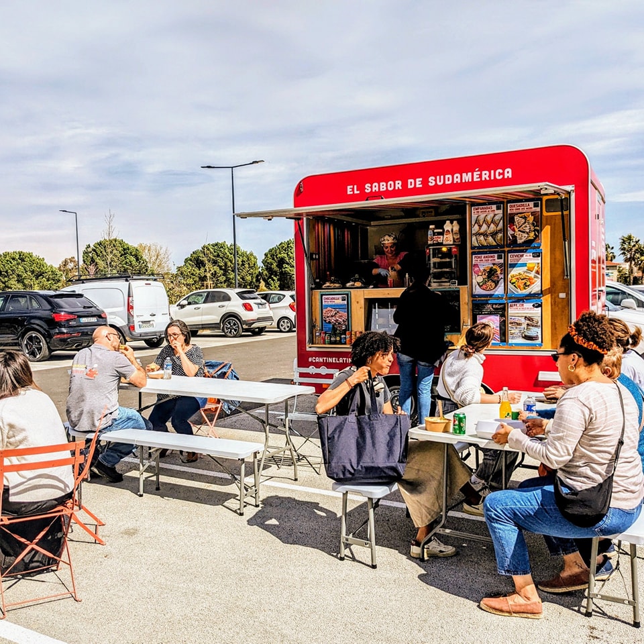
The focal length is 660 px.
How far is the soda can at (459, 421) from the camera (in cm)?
397.3
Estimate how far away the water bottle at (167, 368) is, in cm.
643.0
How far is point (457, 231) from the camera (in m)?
7.480
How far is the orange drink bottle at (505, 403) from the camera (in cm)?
431.2
